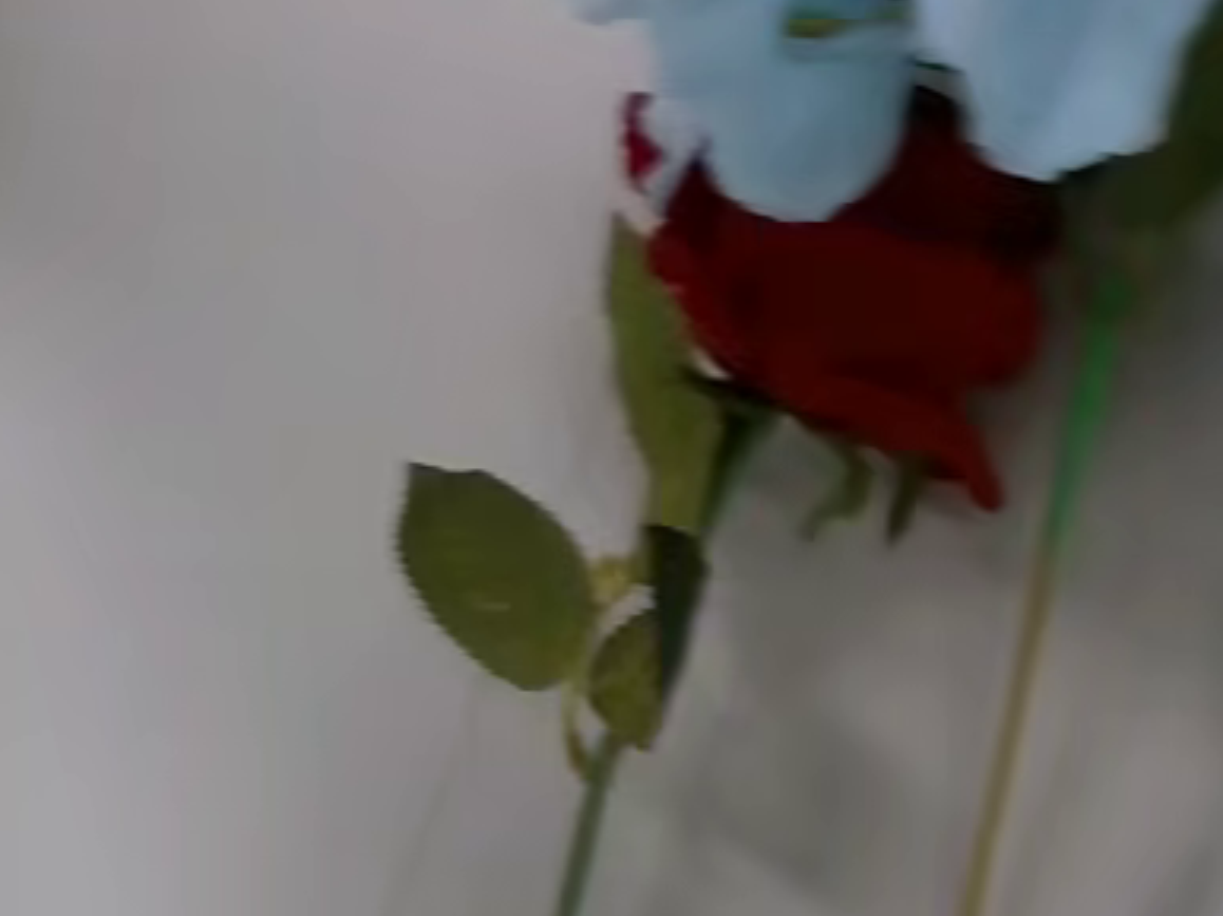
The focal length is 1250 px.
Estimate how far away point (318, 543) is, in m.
0.371
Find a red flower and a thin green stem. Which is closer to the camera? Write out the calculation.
Red flower: pixel (885, 321), depth ≈ 20.8 cm
Thin green stem: pixel (587, 822), depth ≈ 29.5 cm
Comparison: 20.8 < 29.5
Closer to the camera: red flower
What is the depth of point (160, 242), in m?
0.434
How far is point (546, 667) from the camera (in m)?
0.243
